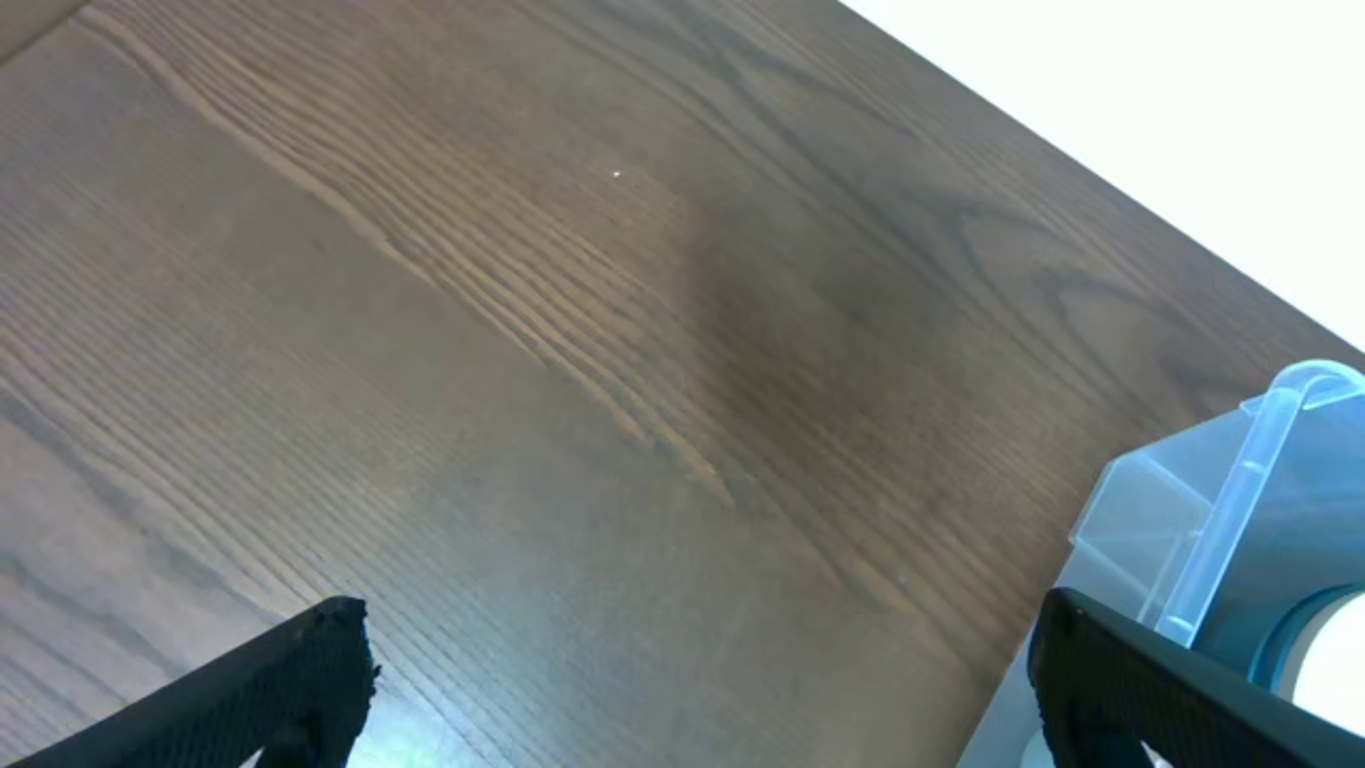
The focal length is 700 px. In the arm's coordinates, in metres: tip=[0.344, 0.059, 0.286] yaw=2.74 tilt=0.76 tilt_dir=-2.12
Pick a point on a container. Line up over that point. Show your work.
Container: pixel (1221, 530)
Where the gripper would land: (601, 602)
Gap right in the picture ≈ 0.252 m
Gap up in the picture ≈ 0.033 m
Picture right, in the arm's axes = (cos(yaw), sin(yaw)) = (cos(2.74), sin(2.74)) = (-0.920, 0.391)
Picture up, in the arm's axes = (-sin(yaw), cos(yaw)) = (-0.391, -0.920)
Move = gap right × picture right + gap up × picture up = 0.252 × (-0.920, 0.391) + 0.033 × (-0.391, -0.920) = (-0.245, 0.068) m
New position = tip + move = (0.344, 0.059) + (-0.245, 0.068) = (0.099, 0.127) m
Distance to move = √((-0.245)² + 0.068²) = 0.254 m
Lined up already (within 0.02 m)? 0.254 ≥ 0.02, so no
